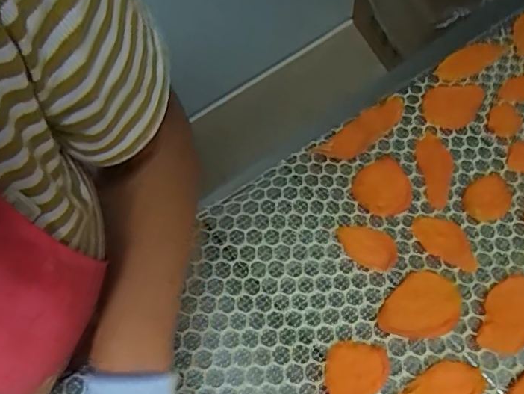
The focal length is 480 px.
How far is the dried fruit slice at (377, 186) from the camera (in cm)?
59.2
